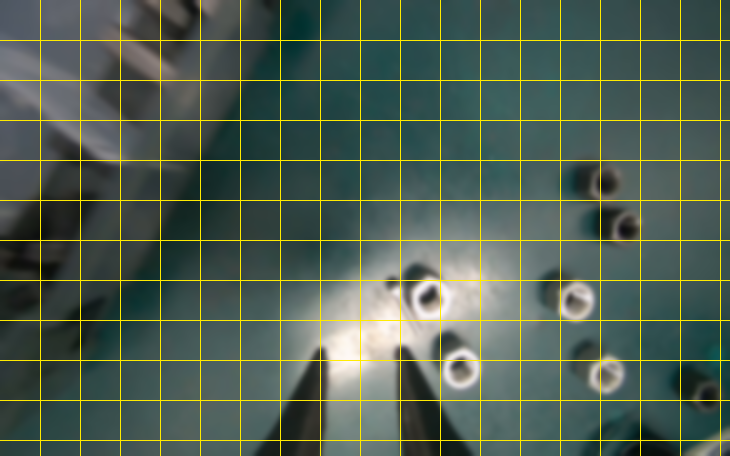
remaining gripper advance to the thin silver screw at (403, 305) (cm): 6
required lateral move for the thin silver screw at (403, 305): right
